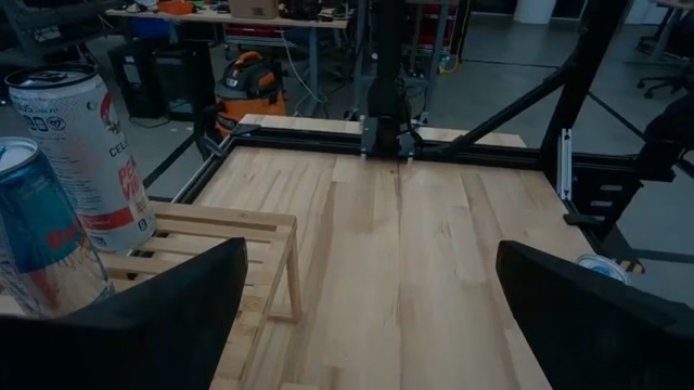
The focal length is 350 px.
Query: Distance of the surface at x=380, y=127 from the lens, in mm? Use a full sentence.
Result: From the lens, the surface at x=380, y=127 is about 794 mm away.
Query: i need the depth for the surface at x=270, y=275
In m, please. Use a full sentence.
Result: From the viewpoint of this photo, the surface at x=270, y=275 is 0.311 m away.
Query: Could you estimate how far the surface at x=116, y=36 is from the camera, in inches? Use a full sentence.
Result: The surface at x=116, y=36 sits 135.8 in from the camera.
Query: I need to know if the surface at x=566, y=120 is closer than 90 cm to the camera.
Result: yes
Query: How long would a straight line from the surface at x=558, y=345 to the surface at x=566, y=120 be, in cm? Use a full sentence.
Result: The straight-line distance between the surface at x=558, y=345 and the surface at x=566, y=120 is 79.3 cm.
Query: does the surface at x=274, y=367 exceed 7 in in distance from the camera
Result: yes
